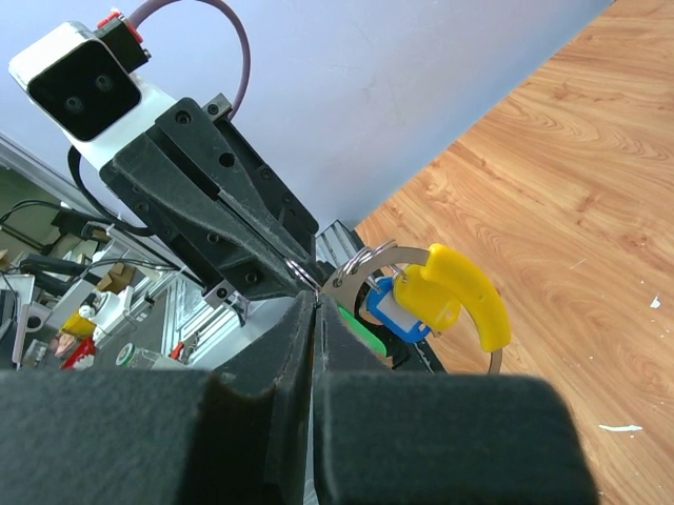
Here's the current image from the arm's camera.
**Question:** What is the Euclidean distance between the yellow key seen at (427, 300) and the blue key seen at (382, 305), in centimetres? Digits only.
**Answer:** 1.9

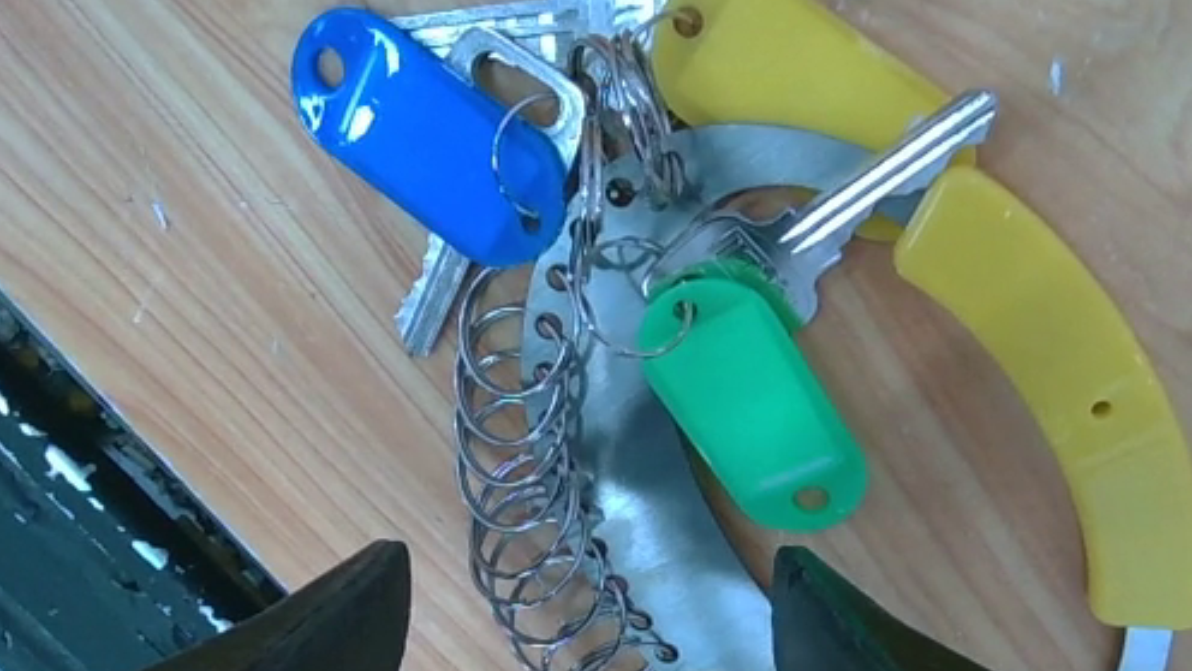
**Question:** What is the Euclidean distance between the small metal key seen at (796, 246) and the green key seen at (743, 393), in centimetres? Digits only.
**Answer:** 2.3

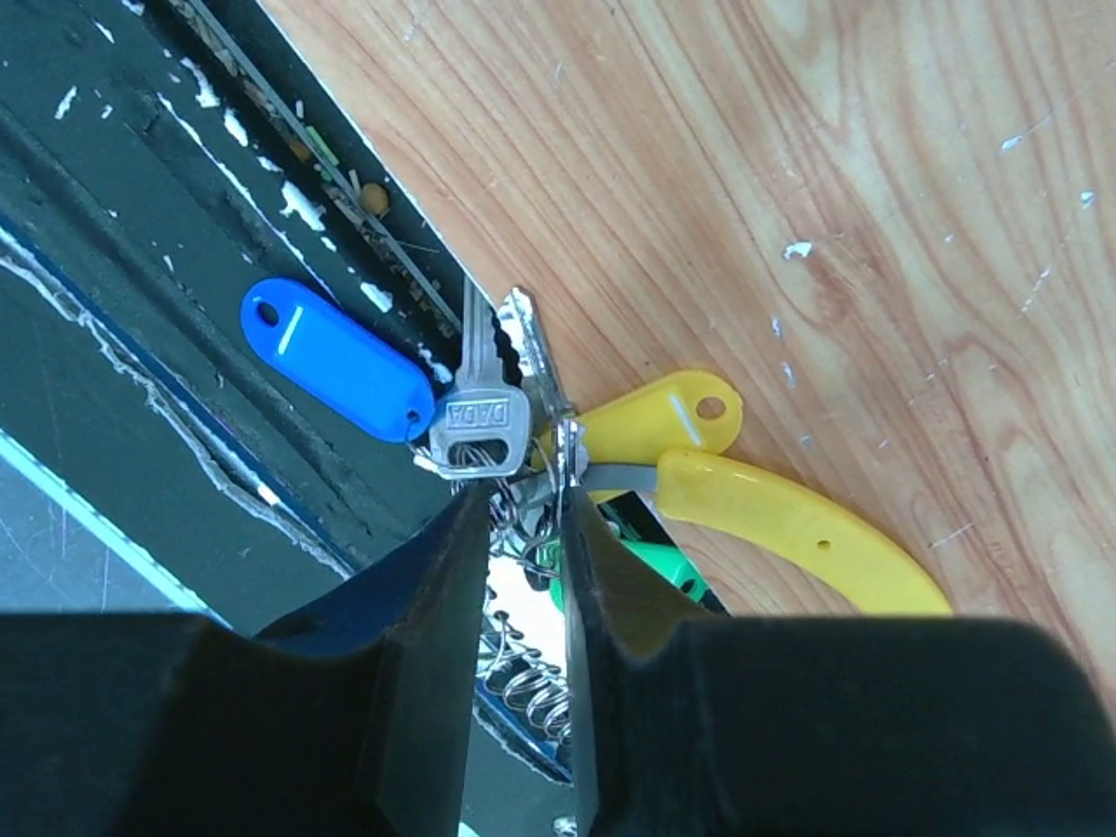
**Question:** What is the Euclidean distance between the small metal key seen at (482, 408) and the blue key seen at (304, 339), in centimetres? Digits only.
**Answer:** 4.2

